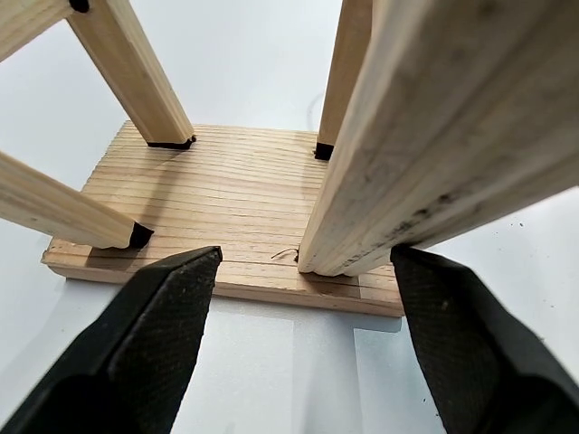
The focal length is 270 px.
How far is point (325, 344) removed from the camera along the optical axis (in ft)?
0.55

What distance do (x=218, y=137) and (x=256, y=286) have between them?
5.50 inches

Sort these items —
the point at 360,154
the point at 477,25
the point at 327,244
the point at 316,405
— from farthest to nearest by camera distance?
the point at 316,405 > the point at 327,244 > the point at 360,154 > the point at 477,25

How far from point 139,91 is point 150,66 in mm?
19

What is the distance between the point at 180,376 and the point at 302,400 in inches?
4.11

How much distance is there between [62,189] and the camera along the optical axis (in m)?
0.12

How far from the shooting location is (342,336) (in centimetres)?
16.9

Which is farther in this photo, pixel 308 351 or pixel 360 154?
pixel 308 351

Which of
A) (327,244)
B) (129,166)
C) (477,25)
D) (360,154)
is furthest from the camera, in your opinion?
(129,166)

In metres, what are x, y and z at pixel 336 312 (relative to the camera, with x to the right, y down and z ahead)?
(0.024, 0.050, 0.176)

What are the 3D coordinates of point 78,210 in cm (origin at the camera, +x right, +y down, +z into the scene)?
(-10.7, -1.2, 13.3)

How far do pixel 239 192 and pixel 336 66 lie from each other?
10.2cm

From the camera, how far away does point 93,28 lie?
0.504 feet

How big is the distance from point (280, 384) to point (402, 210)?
13.3 centimetres

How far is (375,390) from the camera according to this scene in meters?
0.15

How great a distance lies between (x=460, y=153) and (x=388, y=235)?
36 mm

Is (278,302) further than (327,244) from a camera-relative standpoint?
Yes

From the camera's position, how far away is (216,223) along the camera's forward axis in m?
0.18

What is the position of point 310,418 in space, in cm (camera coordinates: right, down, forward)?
(0.7, 9.9, 14.9)

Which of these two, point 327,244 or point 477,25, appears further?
point 327,244

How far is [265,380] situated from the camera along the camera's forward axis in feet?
0.52

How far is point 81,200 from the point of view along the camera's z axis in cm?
13.5

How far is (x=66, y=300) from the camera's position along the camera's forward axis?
18.8 cm
